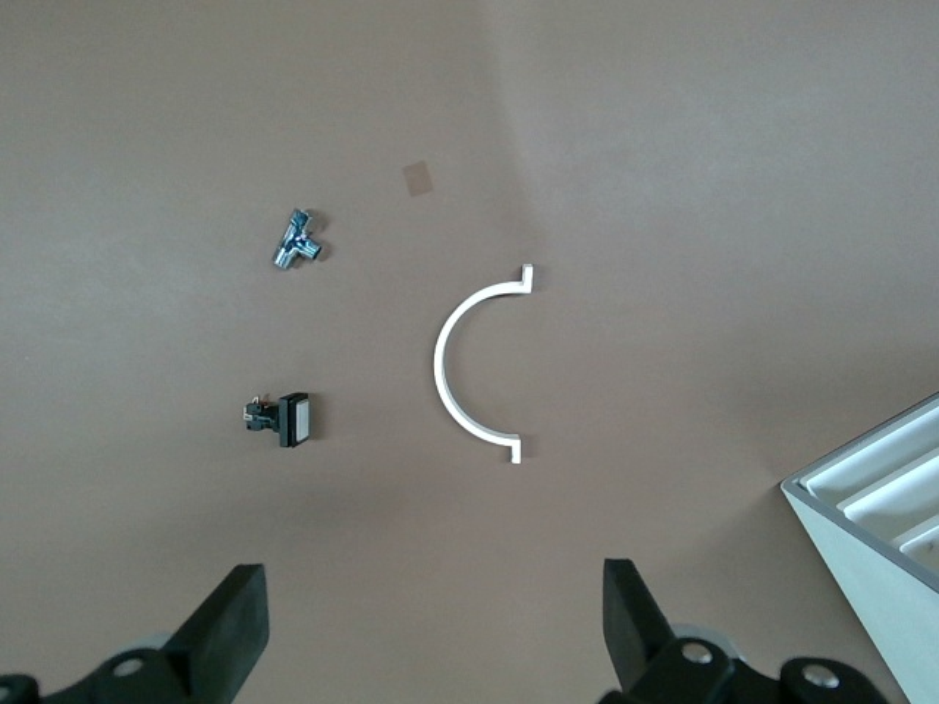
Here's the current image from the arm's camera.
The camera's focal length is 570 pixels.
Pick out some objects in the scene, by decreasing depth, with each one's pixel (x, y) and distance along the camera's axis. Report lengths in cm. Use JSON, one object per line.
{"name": "small brown square", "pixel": [417, 175], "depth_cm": 55.2}
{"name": "white curved plastic handle", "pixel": [524, 286], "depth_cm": 55.1}

